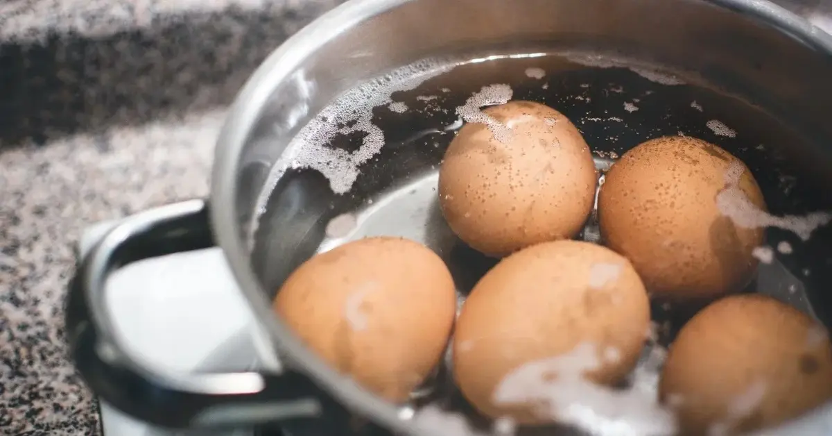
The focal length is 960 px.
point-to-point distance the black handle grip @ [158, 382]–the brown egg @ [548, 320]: 9.8 centimeters
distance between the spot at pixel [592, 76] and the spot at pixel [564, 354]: 12.7 centimeters
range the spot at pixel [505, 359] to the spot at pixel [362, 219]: 10.6 centimeters
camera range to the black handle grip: 21.5 centimeters
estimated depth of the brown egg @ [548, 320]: 24.8 centimeters
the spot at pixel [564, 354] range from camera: 24.9 centimeters
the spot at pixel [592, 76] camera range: 34.0 centimeters
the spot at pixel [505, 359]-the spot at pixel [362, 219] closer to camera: the spot at pixel [505, 359]
